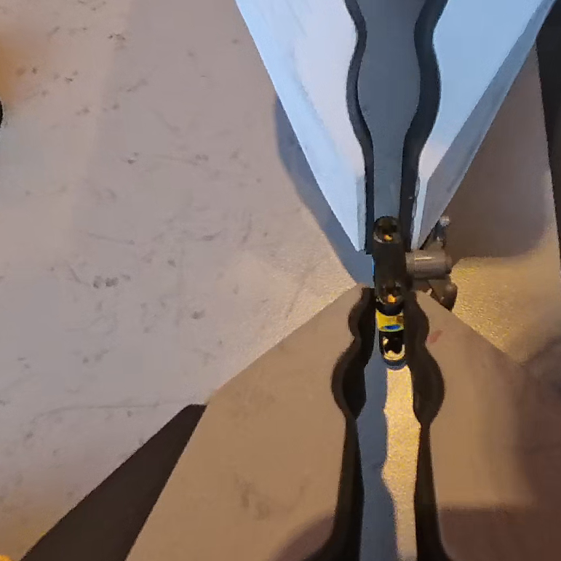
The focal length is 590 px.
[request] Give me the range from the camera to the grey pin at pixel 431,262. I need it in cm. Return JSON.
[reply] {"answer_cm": 14.0}
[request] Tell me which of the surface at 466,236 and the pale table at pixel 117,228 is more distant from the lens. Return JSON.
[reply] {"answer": "pale table at pixel 117,228"}
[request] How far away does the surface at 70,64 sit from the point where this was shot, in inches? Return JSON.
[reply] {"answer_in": 8.8}
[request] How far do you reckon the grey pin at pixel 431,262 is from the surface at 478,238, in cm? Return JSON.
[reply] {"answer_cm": 3.7}
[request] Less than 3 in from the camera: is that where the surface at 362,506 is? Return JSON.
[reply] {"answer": false}
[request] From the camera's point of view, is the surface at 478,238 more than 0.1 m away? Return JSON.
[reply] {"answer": true}
